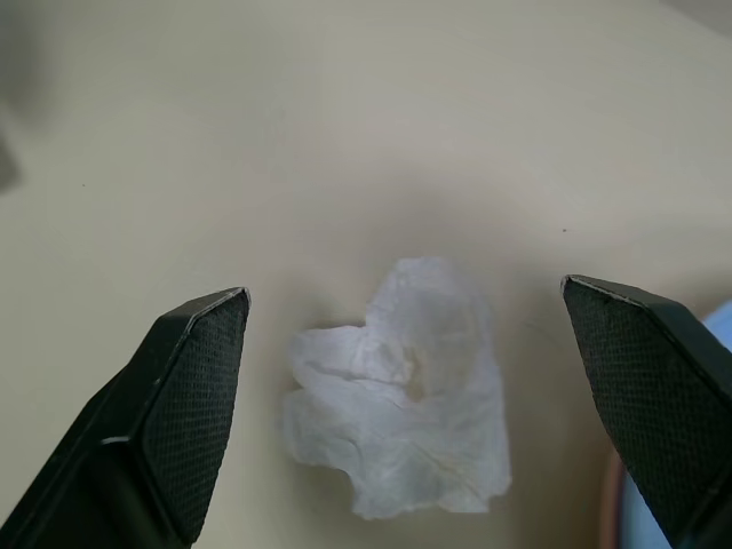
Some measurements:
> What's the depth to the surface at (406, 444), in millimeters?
Roughly 120 mm
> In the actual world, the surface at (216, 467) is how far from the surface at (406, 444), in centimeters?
Roughly 5.8 cm
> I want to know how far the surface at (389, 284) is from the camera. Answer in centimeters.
Roughly 14.7 cm
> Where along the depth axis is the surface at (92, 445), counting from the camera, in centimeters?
Roughly 5.4 cm
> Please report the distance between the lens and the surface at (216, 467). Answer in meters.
Roughly 0.077 m
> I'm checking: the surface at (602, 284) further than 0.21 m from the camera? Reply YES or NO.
NO
